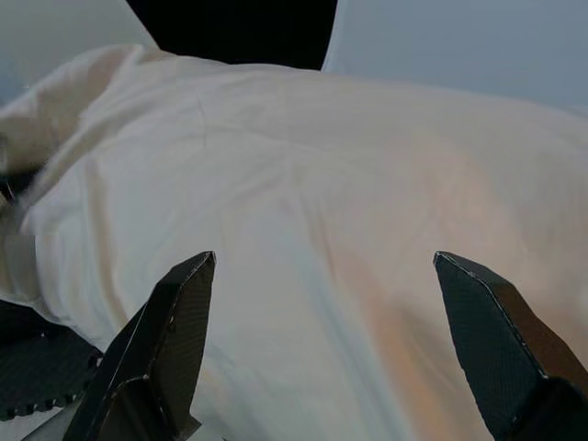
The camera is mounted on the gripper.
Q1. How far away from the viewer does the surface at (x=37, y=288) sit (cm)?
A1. 31.6 cm

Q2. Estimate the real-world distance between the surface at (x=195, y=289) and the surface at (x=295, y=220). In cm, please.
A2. 13.8 cm

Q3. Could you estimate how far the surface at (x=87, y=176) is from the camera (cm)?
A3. 33.1 cm

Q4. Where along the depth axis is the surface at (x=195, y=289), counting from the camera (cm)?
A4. 8.9 cm

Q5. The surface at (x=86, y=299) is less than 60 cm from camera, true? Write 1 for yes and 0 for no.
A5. 1

